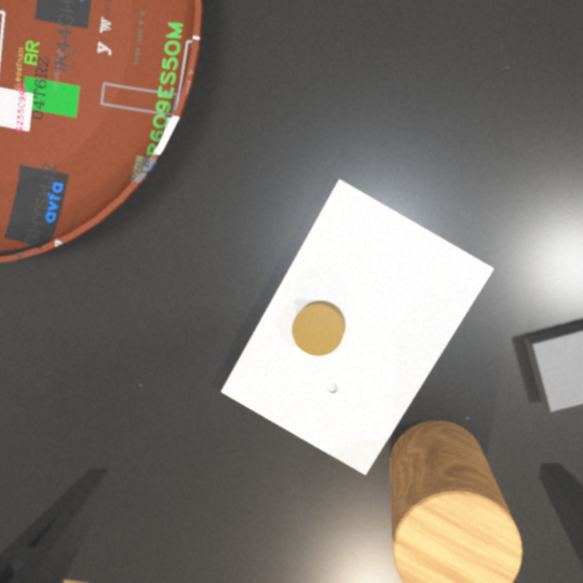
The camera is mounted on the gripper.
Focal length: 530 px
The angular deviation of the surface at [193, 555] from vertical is 90 degrees.
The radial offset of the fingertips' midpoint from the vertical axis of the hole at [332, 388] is 0.03m.
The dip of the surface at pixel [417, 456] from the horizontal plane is 90 degrees.
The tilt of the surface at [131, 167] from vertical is 68 degrees.
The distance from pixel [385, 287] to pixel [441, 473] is 0.10m.
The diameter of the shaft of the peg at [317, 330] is 0.03m.
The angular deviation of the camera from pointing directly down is 12 degrees.
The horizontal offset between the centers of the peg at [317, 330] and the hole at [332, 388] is 0.04m.
